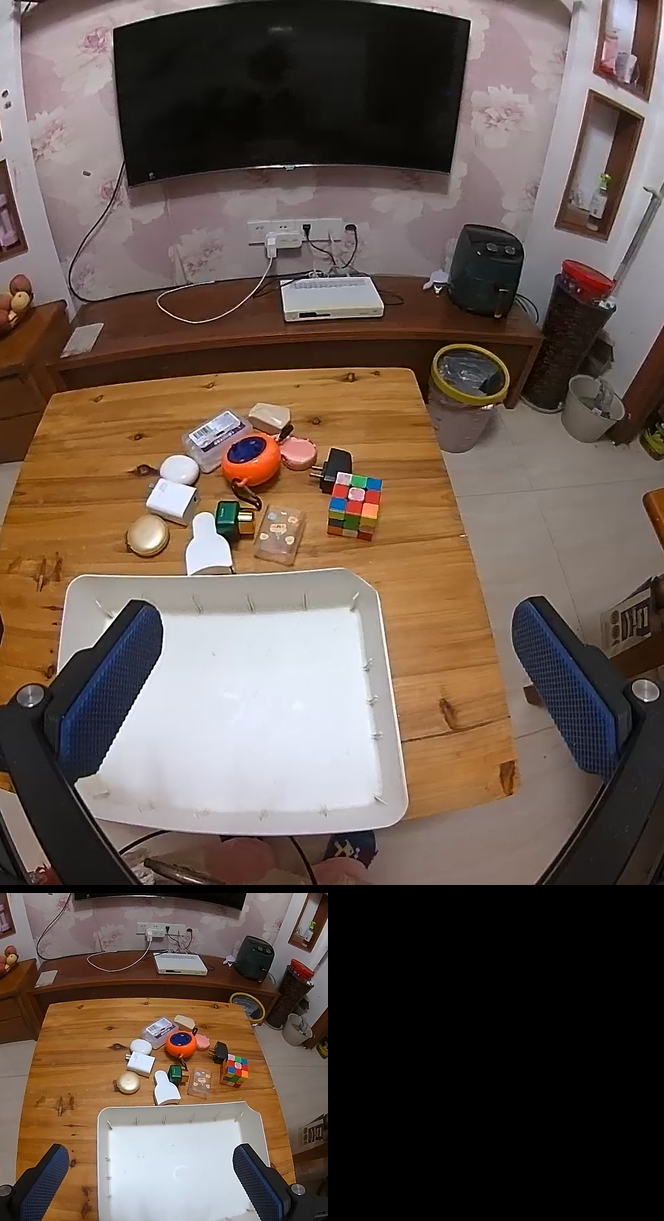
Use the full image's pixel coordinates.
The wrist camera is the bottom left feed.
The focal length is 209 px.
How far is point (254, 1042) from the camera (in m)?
0.57
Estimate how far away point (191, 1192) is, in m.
0.38
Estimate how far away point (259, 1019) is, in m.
1.14
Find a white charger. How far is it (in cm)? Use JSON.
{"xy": [141, 1064], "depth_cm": 47.4}
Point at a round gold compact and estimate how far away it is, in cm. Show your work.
Position in the image: (127, 1082)
Endpoints: (115, 1082), (140, 1082)
Size in pixels = 140 − 115 = 25 px
Real size ≈ 5.5 cm
Distance = focal length × real size / size in pixels = 209 × 5.5 / 25 = 46.0 cm
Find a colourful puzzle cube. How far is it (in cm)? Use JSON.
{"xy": [234, 1070], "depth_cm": 45.4}
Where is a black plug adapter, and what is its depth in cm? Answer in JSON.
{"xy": [220, 1053], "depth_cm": 51.1}
